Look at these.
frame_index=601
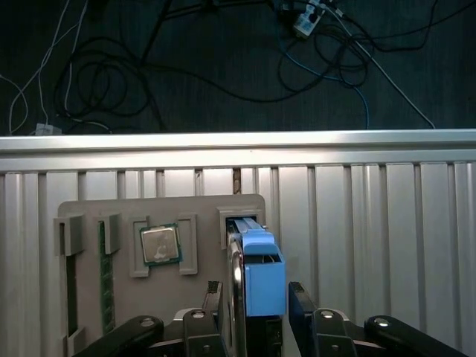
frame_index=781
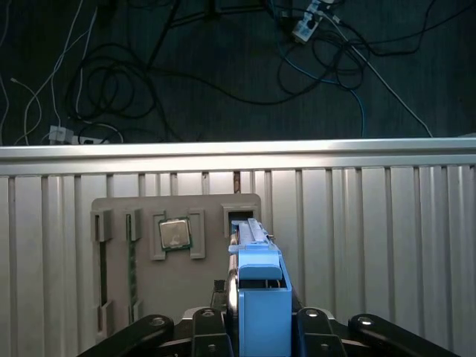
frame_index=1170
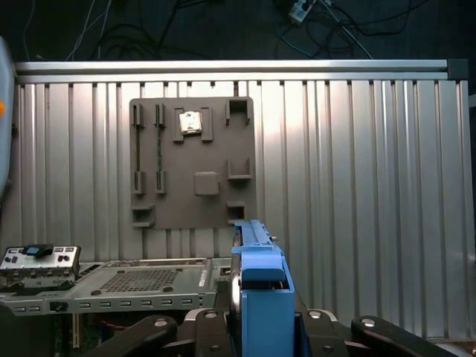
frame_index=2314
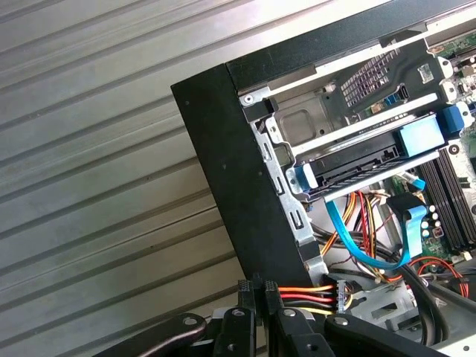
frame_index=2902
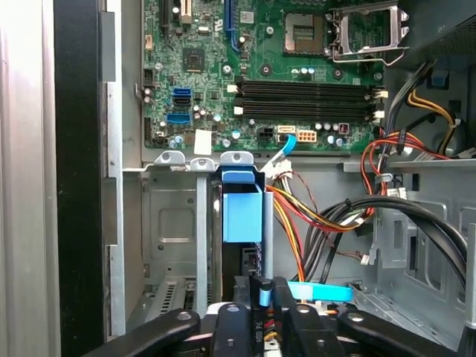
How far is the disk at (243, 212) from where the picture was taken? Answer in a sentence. Its depth is about 15.7 centimetres.
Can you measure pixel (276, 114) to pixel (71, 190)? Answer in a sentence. I'd say 21.5 centimetres.
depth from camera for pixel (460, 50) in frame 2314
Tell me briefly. Somewhere near 33.7 centimetres.
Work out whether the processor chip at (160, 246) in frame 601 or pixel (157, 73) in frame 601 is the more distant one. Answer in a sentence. My answer is pixel (157, 73) in frame 601.
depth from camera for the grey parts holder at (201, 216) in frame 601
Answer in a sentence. I'd estimate 29.7 centimetres.
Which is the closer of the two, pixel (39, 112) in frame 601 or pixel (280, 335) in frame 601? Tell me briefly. Closer: pixel (280, 335) in frame 601
